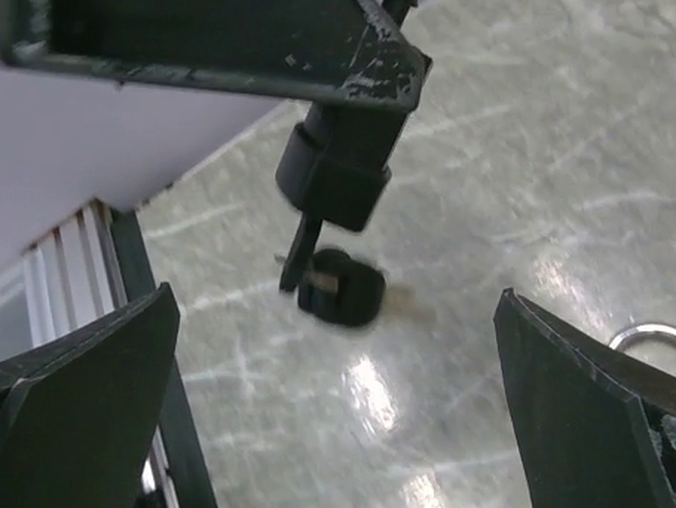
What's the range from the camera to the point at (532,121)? 39.9 centimeters
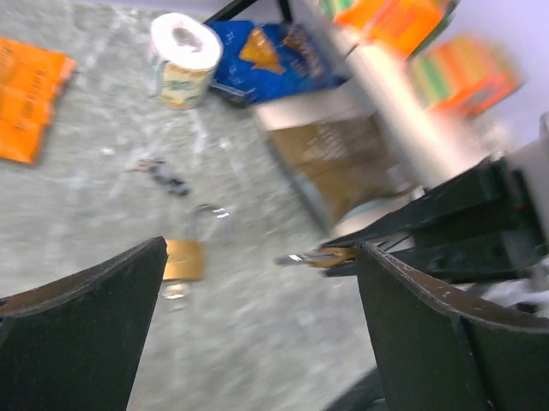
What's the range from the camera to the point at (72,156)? 42.5 centimeters
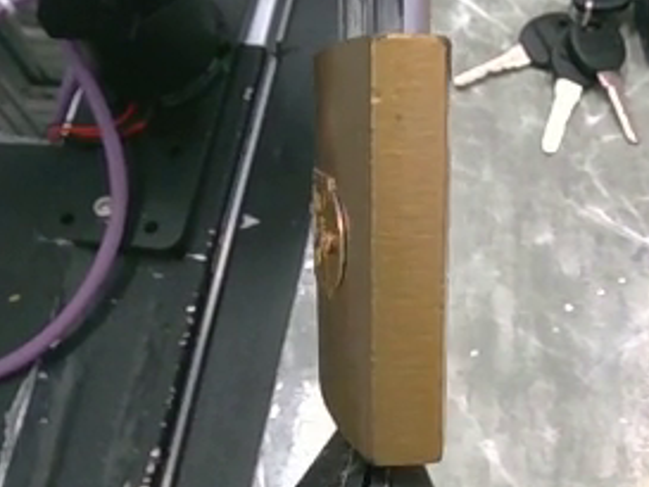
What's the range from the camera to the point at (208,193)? 44.0 centimeters
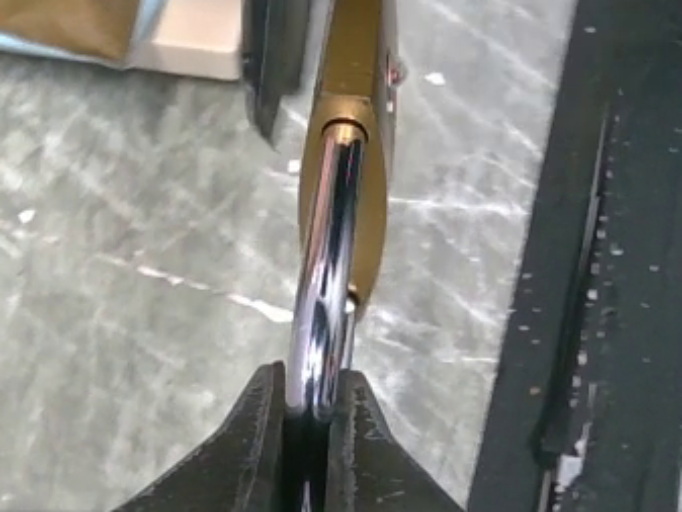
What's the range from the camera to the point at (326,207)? 13.7 centimeters
